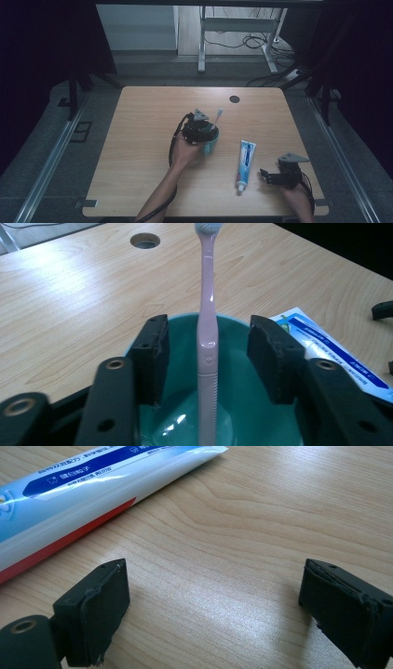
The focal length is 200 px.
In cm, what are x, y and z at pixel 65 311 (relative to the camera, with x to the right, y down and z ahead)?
(-15.3, -2.8, 23.3)

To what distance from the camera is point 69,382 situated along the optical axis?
186 mm

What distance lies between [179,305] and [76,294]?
0.424ft

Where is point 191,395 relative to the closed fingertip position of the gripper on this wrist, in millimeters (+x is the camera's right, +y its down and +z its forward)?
(-15, 53, 70)

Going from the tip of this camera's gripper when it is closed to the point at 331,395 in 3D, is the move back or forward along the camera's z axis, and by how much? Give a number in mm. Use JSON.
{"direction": "back", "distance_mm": 53}

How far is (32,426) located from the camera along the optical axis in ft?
0.17

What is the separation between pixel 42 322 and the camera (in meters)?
0.22

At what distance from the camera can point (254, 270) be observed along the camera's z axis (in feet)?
1.02

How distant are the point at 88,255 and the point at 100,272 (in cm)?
4.4

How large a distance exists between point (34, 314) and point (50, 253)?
0.380 ft

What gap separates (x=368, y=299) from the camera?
300 mm

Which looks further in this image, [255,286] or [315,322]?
[255,286]

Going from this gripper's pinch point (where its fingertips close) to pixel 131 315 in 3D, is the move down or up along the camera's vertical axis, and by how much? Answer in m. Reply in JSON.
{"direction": "up", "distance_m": 0.025}

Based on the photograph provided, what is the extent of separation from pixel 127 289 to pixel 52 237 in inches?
55.67

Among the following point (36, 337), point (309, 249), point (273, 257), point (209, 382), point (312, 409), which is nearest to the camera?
point (312, 409)

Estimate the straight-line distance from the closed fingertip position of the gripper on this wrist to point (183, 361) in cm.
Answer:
4.7

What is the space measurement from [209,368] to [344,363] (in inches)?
6.47

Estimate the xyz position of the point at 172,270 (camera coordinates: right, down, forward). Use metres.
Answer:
(-0.035, -0.093, 0.293)

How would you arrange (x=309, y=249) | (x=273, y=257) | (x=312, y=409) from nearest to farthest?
(x=312, y=409), (x=273, y=257), (x=309, y=249)

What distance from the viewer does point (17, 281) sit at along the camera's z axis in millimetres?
251

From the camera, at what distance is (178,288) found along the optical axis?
0.894ft

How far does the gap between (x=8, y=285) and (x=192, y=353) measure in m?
0.26

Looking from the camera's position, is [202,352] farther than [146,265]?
No

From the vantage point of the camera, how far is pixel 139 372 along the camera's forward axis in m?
0.08

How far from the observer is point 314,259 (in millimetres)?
347

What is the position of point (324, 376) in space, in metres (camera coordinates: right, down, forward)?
(0.043, 0.014, 0.067)

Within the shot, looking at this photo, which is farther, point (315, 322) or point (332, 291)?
point (332, 291)
